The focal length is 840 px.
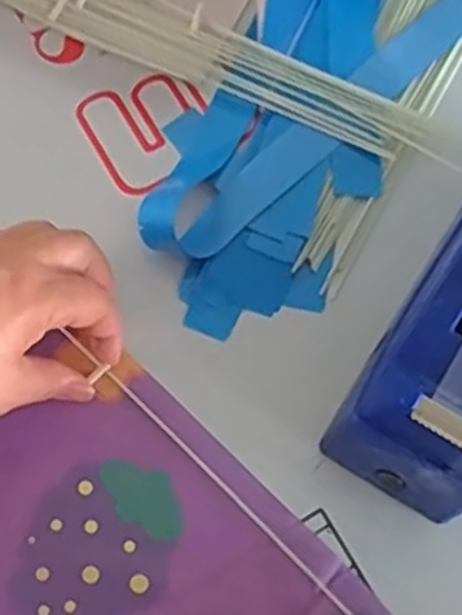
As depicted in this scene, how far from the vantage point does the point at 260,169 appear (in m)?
0.462

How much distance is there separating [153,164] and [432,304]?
0.585 feet

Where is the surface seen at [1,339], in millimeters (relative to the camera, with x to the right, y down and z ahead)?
(-98, 14, 351)

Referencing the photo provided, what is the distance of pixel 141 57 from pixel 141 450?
22.6 cm

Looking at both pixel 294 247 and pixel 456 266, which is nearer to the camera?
pixel 456 266

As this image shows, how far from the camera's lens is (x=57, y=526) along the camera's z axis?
391 mm

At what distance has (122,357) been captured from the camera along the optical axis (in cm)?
42.4

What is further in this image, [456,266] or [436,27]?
[436,27]

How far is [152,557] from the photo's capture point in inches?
15.39

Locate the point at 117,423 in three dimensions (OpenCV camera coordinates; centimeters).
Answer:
(-5.7, 5.8, 41.4)

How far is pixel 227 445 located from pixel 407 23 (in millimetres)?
266

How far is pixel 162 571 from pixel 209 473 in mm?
53

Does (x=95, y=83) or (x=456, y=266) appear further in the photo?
(x=95, y=83)

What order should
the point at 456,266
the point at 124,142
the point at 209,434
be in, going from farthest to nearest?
1. the point at 124,142
2. the point at 209,434
3. the point at 456,266

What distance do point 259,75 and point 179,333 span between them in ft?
0.518

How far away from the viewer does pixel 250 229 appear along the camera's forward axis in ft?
1.461

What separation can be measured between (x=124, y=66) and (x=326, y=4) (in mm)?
119

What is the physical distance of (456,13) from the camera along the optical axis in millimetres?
513

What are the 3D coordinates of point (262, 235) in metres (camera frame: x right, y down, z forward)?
(0.015, -0.036, 0.446)

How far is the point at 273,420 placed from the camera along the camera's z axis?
16.74 inches

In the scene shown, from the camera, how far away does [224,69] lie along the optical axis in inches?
19.25

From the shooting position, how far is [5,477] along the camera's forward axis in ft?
1.302

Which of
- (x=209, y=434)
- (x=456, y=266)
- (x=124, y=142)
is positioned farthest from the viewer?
(x=124, y=142)
